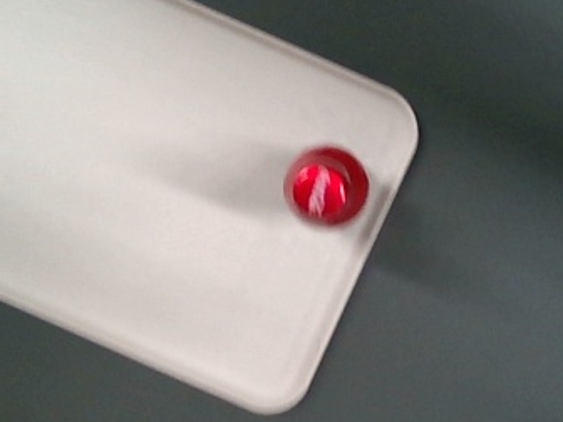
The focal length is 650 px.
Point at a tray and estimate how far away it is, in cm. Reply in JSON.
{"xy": [99, 139], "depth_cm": 49.6}
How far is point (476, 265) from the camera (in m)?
0.50
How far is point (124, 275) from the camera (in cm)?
50.6
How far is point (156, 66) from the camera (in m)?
0.49
